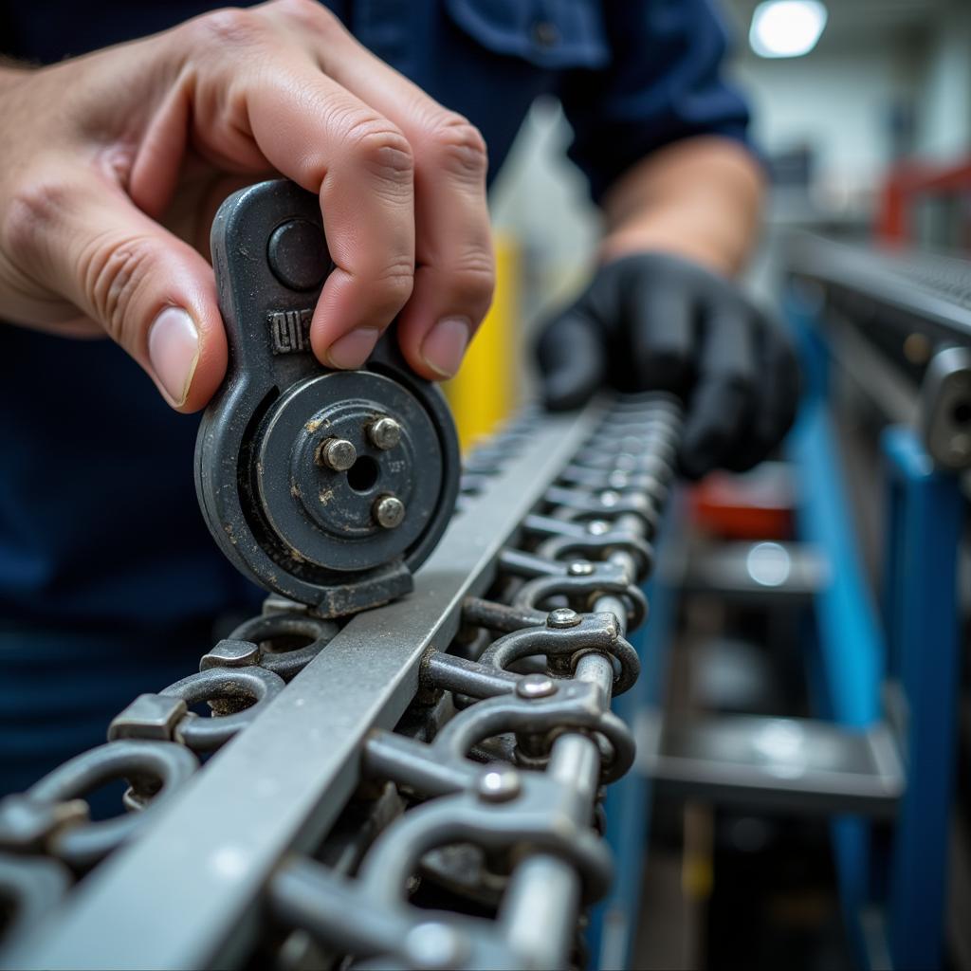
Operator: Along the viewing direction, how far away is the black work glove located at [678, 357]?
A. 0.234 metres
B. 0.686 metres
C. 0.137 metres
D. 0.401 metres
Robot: B
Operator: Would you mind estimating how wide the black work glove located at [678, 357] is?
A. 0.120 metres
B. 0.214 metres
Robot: A
